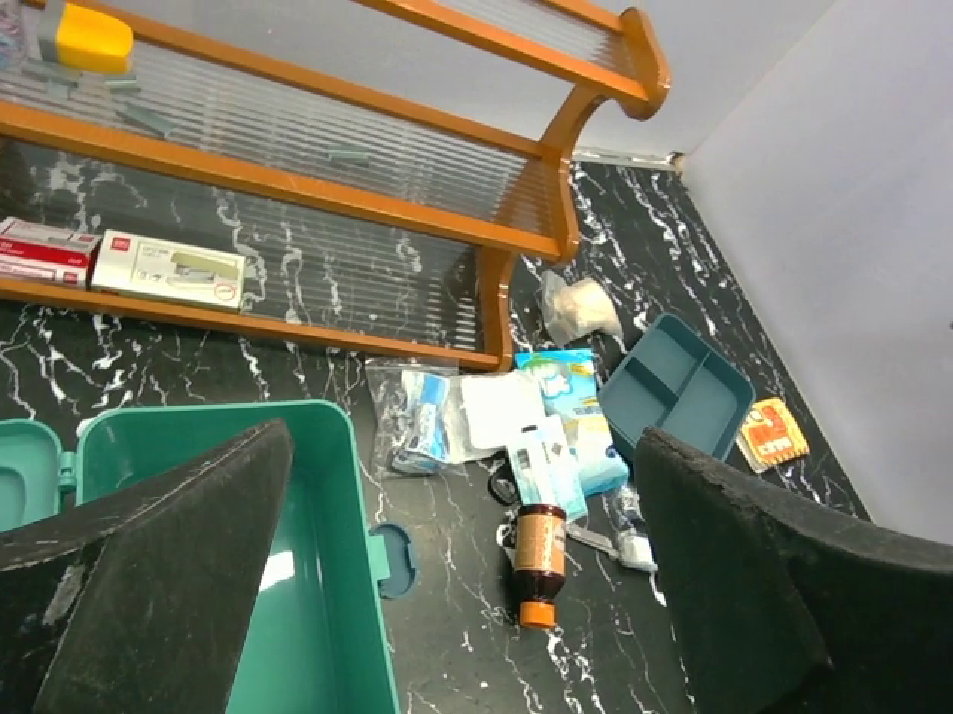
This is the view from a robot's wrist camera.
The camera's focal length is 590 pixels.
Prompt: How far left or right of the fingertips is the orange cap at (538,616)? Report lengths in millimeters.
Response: About 60 mm to the right, I think.

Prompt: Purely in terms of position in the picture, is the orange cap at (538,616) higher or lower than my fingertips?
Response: The orange cap at (538,616) is lower in the picture.

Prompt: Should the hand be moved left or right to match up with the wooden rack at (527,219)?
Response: right

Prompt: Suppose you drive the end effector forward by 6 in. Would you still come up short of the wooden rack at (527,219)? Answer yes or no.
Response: Yes

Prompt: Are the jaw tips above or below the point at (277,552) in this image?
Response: In the image, the jaw tips are above the point at (277,552).

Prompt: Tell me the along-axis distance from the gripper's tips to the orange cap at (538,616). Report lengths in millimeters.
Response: Close to 64 mm.

